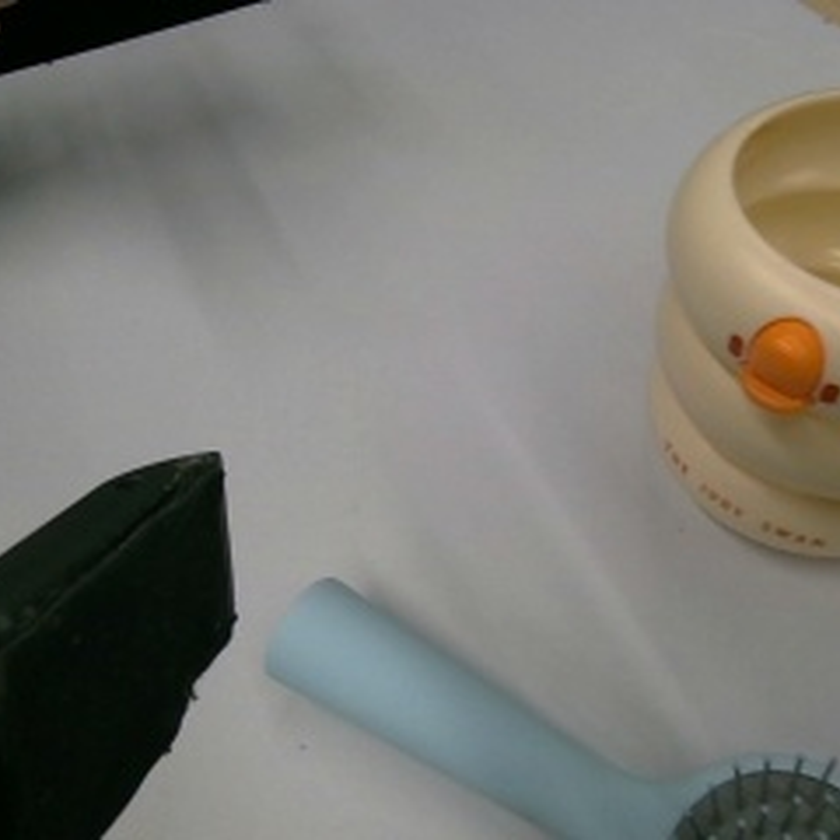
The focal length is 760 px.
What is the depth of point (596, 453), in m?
0.255
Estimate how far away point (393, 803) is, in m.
0.197
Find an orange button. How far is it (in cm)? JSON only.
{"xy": [778, 369], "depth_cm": 16.2}
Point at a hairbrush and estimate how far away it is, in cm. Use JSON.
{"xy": [348, 656], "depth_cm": 20.1}
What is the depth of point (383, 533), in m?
0.242
